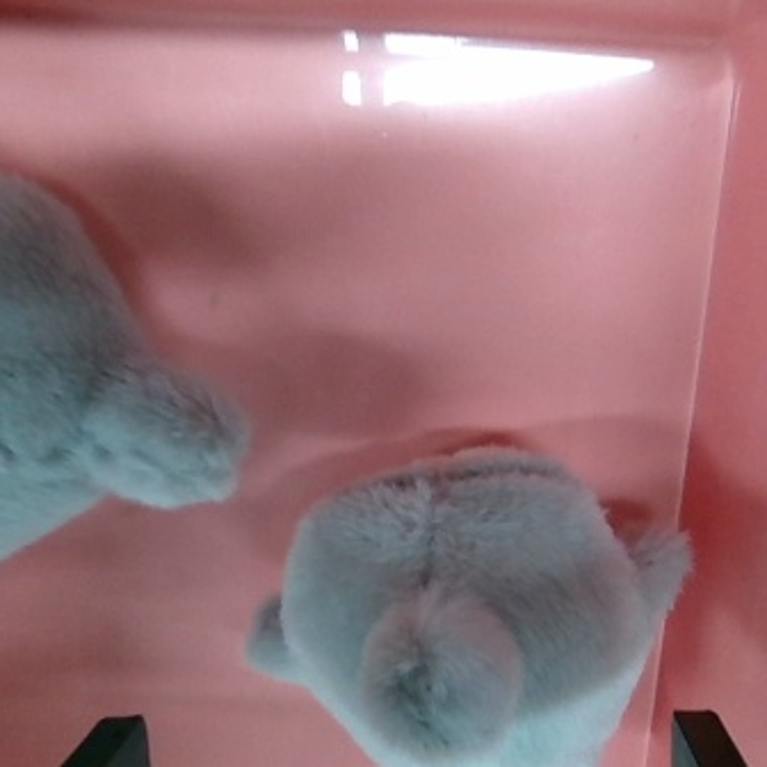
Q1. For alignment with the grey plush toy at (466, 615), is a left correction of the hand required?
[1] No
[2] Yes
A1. 1

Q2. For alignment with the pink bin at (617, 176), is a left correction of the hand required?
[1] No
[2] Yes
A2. 1

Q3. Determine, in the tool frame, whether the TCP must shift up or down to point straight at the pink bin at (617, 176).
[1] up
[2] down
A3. 1

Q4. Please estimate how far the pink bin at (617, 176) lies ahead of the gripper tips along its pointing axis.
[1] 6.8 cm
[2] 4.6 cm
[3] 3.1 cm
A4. 1

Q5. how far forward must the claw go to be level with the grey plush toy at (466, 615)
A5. 1.0 cm

